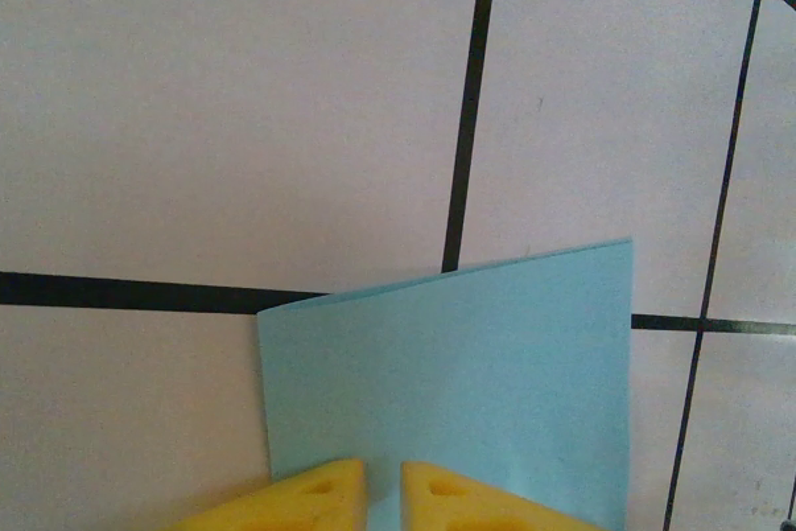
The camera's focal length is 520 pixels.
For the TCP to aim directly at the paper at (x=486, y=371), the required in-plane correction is 2.2 cm to the right and 1.0 cm up.
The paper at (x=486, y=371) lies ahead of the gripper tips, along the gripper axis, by 2.1 cm.
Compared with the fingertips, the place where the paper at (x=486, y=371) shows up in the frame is higher.
